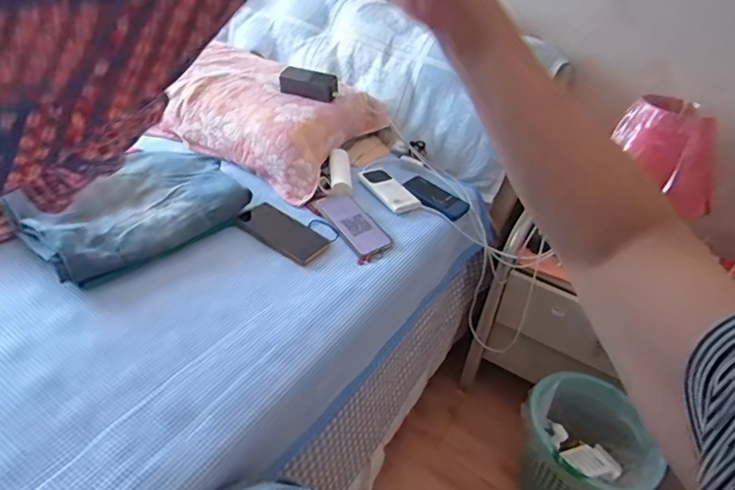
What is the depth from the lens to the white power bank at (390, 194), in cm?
103.6
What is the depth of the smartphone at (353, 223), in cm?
92.5
